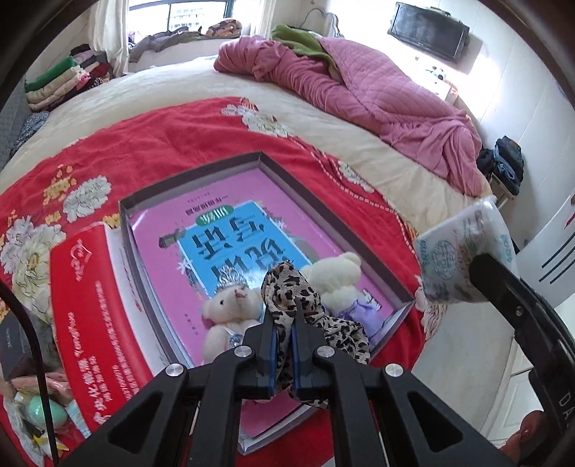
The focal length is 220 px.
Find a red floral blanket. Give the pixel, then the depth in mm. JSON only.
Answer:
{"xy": [151, 144], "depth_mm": 344}

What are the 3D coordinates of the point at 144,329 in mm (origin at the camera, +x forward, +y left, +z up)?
(125, 99, -55)

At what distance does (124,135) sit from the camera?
346mm

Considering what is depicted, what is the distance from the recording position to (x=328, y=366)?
0.232 feet

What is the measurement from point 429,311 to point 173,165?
0.45 m

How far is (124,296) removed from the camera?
12.0 cm

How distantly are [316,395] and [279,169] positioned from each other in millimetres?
293

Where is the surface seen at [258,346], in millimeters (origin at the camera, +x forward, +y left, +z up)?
(83, 11, -38)

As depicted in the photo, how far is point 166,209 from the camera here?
0.831ft

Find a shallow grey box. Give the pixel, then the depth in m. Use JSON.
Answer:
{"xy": [191, 176], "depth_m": 0.272}

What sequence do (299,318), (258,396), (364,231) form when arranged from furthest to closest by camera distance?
1. (364,231)
2. (299,318)
3. (258,396)

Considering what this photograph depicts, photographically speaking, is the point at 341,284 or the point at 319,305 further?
the point at 341,284

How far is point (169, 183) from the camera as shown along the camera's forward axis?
0.26m

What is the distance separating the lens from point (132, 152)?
325mm

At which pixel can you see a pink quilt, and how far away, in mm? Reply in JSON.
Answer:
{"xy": [359, 83], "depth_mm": 576}

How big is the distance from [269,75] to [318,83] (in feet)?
0.83

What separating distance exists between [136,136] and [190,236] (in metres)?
0.33

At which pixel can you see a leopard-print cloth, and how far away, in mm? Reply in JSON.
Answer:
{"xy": [291, 287], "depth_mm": 126}

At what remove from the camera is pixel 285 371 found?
102 mm

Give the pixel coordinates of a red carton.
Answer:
[90, 305]

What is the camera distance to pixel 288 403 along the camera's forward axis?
0.520ft
